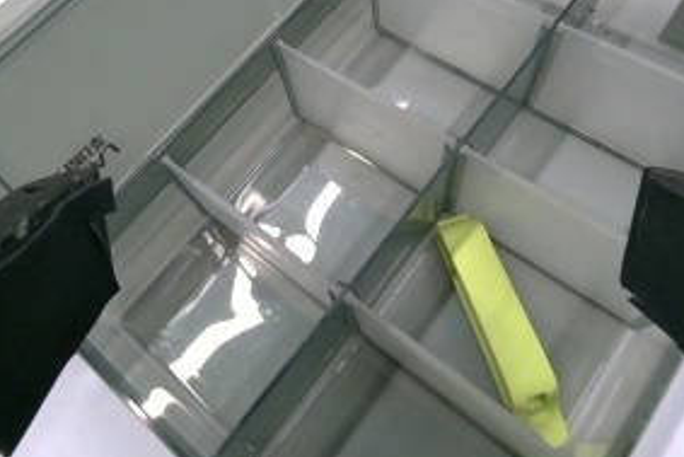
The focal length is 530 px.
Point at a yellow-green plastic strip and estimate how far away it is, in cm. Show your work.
Position in the image: (499, 327)
Endpoints: (480, 342), (531, 321)
Span in the image = sqrt((531 - 480)^2 + (342 - 321)^2) = 55 px
True span ≈ 1.5 cm
Distance = focal length * true span / span in the image = 530 * 1.5 / 55 = 14.5 cm
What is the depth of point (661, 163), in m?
0.163
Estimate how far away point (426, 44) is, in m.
0.195
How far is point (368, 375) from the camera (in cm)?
15.2
